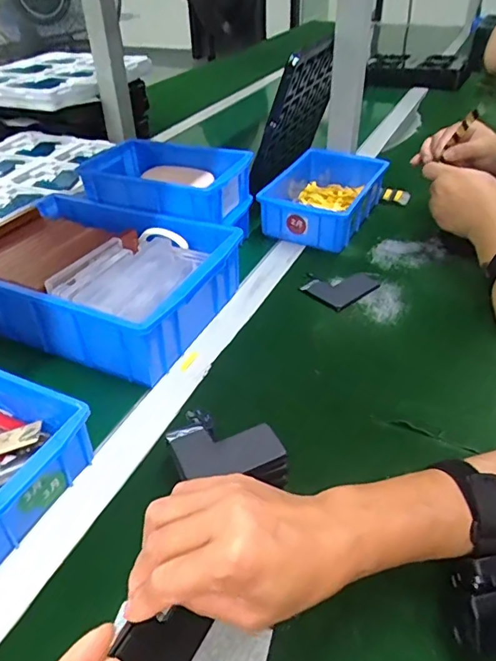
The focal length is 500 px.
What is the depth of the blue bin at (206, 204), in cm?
66.9
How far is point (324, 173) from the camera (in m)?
0.761
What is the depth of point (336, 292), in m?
0.651
